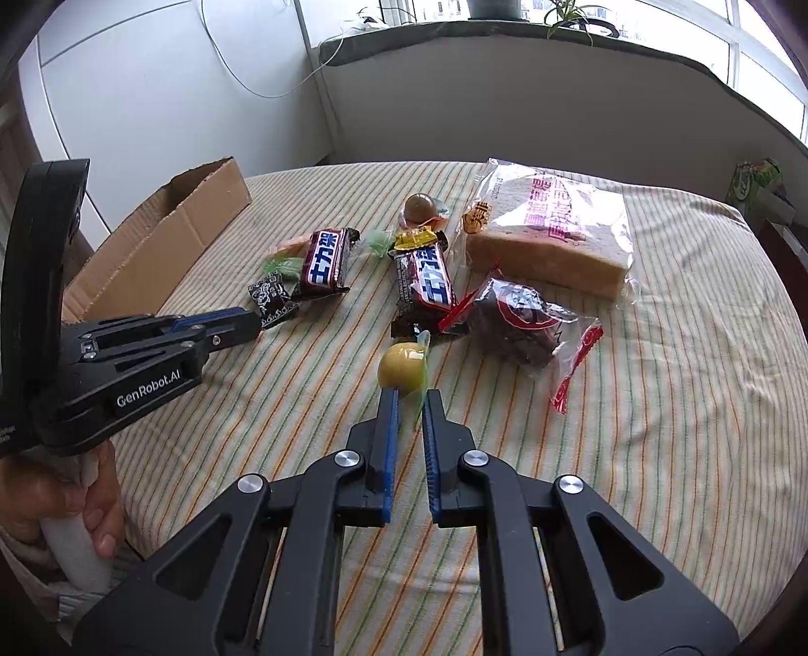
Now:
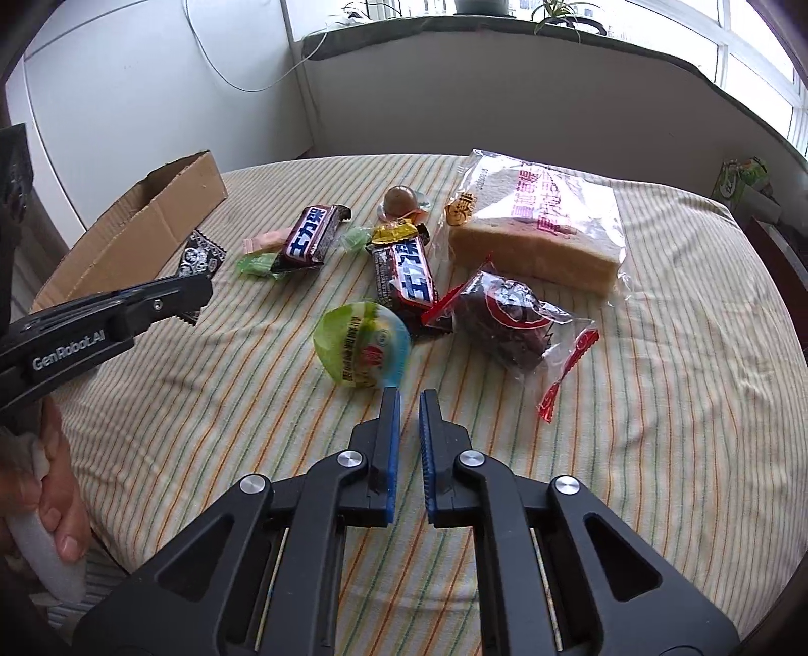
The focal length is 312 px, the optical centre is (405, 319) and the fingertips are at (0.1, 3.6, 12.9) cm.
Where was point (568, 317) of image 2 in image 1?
[574, 316]
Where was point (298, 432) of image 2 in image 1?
[324, 424]
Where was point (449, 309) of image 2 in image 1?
[464, 314]
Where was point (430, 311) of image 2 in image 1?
[448, 315]
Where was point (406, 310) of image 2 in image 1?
[426, 312]
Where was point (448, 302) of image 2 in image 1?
[464, 306]
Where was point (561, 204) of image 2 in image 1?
[572, 211]
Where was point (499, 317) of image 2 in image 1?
[511, 320]
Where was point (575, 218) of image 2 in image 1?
[585, 225]
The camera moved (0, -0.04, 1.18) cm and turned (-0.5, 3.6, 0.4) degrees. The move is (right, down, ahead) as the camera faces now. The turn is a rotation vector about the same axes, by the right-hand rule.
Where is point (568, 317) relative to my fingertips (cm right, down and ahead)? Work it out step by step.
In image 1: (574, 316)
Lens distortion: too large to triangulate
Depth by eye: about 12.4 cm
Right of the camera: about 7.1 cm
Down from the camera: about -0.1 cm
Offset = (right, down, depth) - fingertips = (7.1, -0.1, 12.4) - (0.1, 3.6, 12.9) = (7.0, -3.7, -0.5) cm
Would the fingertips close on that exact spot? no
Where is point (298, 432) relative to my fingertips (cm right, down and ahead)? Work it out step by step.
In image 1: (324, 424)
Lens distortion: small
Without the rotation = (324, 424) rotated by (0.5, -3.6, -0.4) degrees = (304, 424)
Shift in y = 424 - 432 = -8 px, too small to triangulate
Depth by eye: about 12.6 cm
Right of the camera: about -4.8 cm
Down from the camera: about 5.0 cm
Offset = (right, down, depth) - fingertips = (-4.8, 5.0, 12.6) - (0.1, 3.6, 12.9) = (-4.9, 1.4, -0.3) cm
Would the fingertips close on that exact spot? maybe
